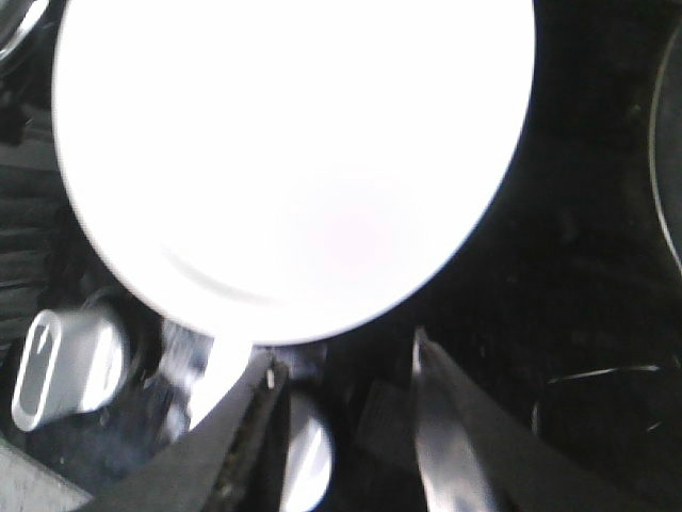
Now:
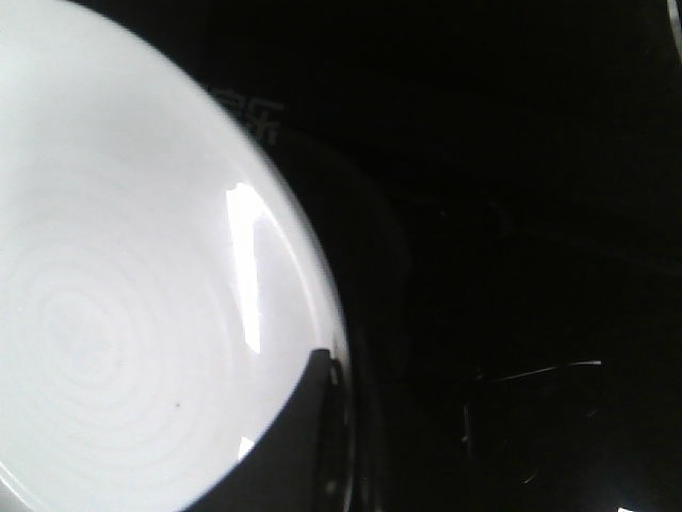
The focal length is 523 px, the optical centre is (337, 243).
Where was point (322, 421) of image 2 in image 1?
on the gripper
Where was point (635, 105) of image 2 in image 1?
[617, 265]
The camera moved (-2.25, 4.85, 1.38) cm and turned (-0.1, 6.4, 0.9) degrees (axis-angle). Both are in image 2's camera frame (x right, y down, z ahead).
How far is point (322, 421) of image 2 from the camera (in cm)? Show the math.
Same point in image 1: it moves with the camera, so can't triangulate
Estimated depth ≈ 8.3 cm
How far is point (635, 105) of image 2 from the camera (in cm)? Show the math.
Same point in image 1: (617, 265)
Lens distortion: small
Without the rotation = (617, 265) rotated by (0.1, -6.4, -0.9) degrees = (546, 259)
Parallax in y = 259 − 105 = 154 px
Pixels from centre = 259 − 243 = 16 px
Depth = (focal length × move down − pixels from centre × move ahead) / parallax = (523 × 4.85 − 16 × 1.38) / 154 = (2536.55 − 22.08) / 154 = 2514.47 / 154 = 16.3 cm
